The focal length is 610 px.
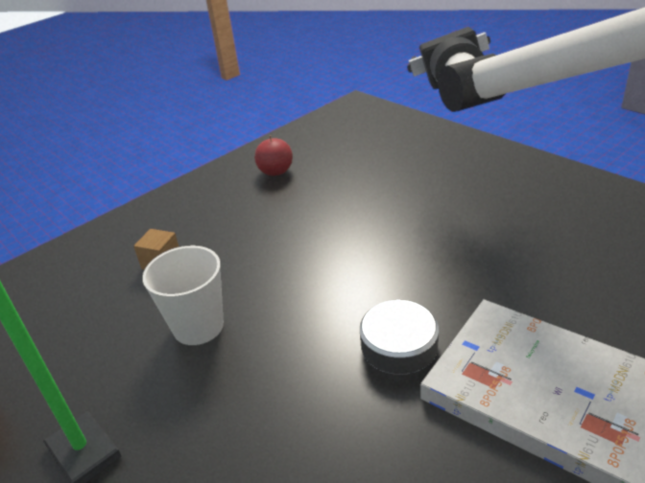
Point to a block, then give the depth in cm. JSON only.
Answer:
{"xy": [155, 245], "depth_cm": 81.0}

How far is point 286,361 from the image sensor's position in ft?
2.233

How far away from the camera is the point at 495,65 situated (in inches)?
25.40

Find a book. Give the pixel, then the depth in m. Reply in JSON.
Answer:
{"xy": [561, 395], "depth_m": 0.587}

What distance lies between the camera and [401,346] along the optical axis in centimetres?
63.7

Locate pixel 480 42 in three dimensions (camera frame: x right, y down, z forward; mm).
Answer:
(214, -270, 835)

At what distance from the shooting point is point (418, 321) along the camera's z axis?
2.178ft

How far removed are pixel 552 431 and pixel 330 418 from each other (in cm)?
20.7

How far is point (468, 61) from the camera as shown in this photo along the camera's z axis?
2.245 ft

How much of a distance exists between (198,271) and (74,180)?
196.3 cm

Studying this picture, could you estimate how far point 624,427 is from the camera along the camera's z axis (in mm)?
553

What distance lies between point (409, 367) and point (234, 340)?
20.8 centimetres

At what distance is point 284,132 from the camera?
1131 millimetres

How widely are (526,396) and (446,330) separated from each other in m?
0.130

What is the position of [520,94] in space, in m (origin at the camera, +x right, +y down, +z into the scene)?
(0.865, -0.644, 2.702)

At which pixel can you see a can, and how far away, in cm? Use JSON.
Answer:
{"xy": [398, 337], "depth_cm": 64.7}

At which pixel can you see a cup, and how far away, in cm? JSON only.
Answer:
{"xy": [194, 307], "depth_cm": 66.8}

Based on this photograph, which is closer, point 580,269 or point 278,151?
point 580,269

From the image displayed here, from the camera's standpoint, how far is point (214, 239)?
88.1cm
